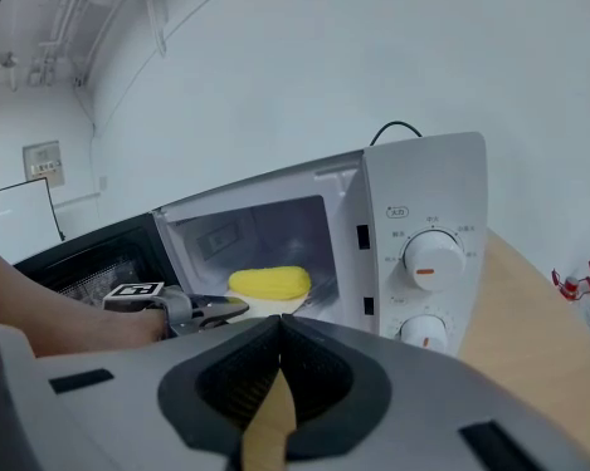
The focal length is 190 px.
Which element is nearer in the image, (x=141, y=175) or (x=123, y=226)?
(x=123, y=226)

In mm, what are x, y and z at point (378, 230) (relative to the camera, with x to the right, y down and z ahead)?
(55, -3, 122)

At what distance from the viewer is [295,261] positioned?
0.44m

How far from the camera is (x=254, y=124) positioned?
2.278ft

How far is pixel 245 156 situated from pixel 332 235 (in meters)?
0.73

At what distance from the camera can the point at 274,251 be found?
511 millimetres

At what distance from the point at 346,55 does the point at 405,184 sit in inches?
27.50

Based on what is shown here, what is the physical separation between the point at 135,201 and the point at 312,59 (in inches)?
65.66

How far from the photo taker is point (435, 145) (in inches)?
3.45

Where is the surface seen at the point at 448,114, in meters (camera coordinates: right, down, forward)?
(0.496, -0.370, 0.442)

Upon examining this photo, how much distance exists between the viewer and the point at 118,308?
0.16m

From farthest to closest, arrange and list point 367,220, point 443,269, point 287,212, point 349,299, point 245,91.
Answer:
1. point 245,91
2. point 287,212
3. point 349,299
4. point 367,220
5. point 443,269

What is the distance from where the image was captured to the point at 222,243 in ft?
1.41

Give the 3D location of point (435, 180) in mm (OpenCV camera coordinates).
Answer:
(83, -31, 95)

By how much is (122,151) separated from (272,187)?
185.8 centimetres

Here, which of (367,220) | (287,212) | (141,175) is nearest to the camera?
(367,220)

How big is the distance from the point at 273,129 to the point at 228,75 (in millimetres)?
359

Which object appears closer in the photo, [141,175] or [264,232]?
[264,232]

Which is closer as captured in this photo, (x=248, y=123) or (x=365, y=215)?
(x=365, y=215)

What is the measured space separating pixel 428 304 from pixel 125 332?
257 mm

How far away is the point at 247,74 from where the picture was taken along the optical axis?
0.62m

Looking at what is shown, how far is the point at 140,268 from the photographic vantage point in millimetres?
253

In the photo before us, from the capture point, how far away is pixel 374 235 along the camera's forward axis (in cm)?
13.0
